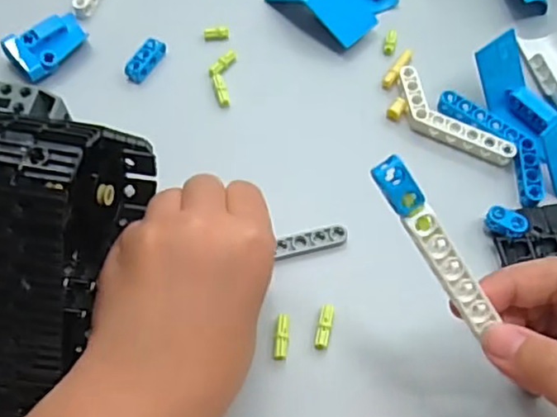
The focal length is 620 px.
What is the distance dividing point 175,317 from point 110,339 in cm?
2.5

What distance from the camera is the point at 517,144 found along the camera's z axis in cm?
33.5

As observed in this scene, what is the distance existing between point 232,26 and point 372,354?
219mm

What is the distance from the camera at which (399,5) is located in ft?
1.284

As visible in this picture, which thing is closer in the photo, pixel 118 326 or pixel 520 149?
pixel 118 326

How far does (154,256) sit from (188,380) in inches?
1.84

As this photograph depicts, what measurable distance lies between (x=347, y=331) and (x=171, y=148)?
0.137m

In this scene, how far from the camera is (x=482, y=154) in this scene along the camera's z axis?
0.340 metres

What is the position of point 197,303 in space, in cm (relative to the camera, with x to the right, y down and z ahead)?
(-3.0, 3.5, 23.0)

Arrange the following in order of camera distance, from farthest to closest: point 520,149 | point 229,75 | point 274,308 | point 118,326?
point 229,75
point 520,149
point 274,308
point 118,326

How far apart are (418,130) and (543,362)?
177 millimetres

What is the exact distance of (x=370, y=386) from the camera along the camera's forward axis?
28.7 centimetres

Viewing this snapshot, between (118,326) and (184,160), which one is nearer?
(118,326)

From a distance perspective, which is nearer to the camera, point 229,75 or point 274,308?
point 274,308

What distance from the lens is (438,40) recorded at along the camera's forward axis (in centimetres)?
38.0

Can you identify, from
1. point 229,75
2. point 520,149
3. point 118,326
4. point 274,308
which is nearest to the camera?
point 118,326

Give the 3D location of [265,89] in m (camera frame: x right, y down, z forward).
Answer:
(-0.008, -0.070, 0.365)

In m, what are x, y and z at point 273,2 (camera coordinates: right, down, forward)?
(-0.003, -0.132, 0.394)

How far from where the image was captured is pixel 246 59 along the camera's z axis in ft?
1.226

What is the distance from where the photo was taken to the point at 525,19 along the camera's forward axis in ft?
1.267

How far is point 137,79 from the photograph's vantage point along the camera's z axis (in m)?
0.365

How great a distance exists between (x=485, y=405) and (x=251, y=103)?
20.3 cm

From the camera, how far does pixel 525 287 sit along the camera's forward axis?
225 mm
